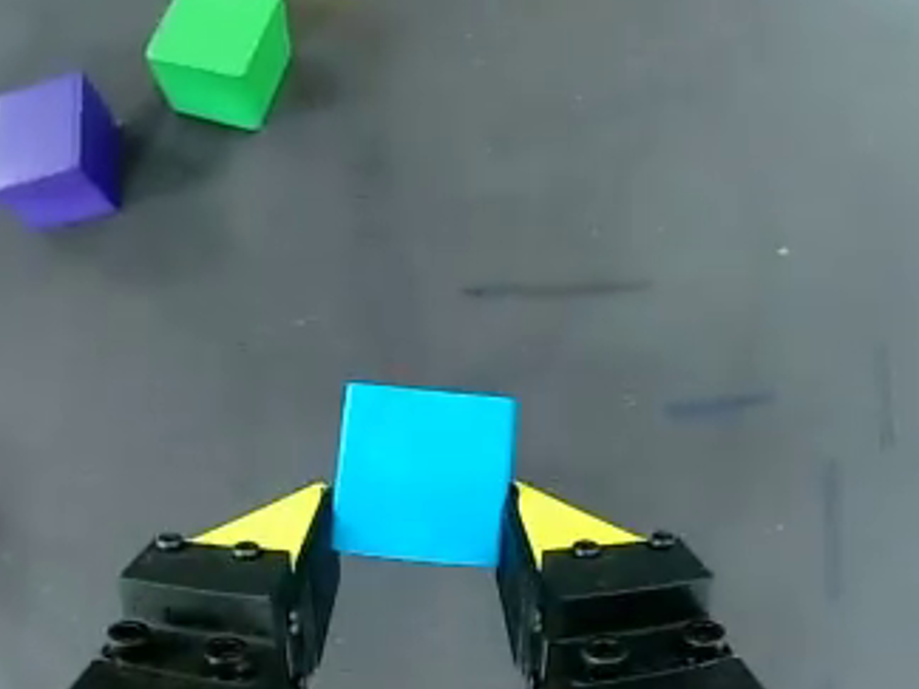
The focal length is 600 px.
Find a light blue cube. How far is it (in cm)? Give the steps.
Position in the image: (424, 469)
Opposite edges: (334, 468), (515, 484)
Apparent size = sqrt((515 - 334)^2 + (484 - 468)^2) = 182 px
True size ≈ 3.2 cm
Depth = focal length * true size / apparent size = 600 * 3.2 / 182 = 10.5 cm
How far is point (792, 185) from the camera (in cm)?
18.5
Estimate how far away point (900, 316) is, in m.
0.18
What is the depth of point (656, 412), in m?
0.16
